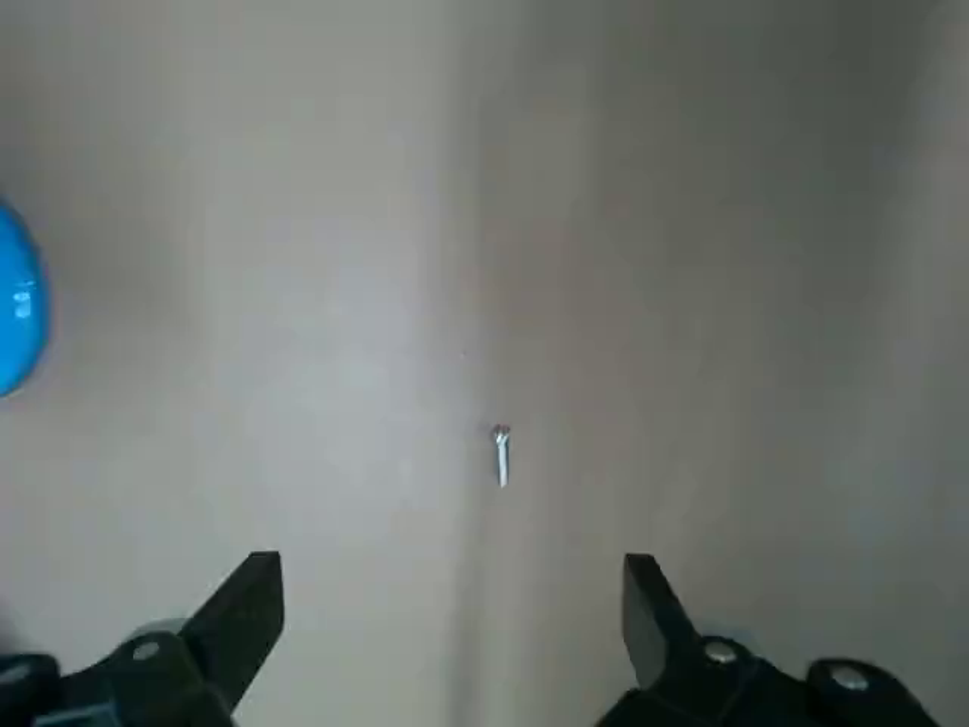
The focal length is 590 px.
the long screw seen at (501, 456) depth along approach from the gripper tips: 17 cm
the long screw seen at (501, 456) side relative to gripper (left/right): Right
